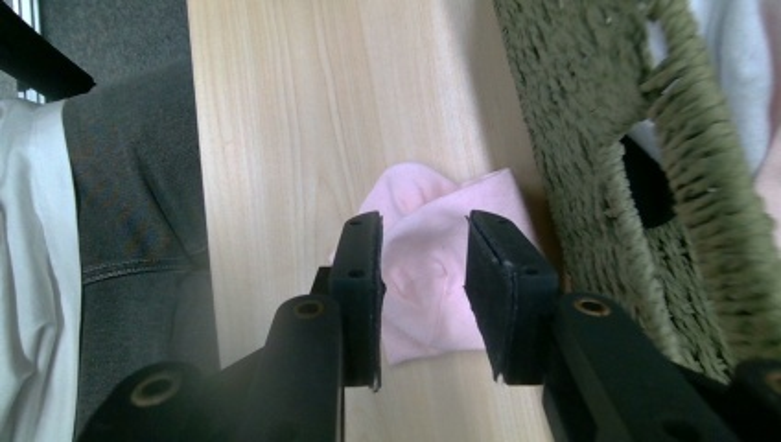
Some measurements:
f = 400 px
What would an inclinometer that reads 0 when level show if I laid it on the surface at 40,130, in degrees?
26°
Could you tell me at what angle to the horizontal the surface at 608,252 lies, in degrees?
89°
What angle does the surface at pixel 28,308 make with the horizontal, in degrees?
48°
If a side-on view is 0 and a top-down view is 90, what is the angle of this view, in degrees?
78°
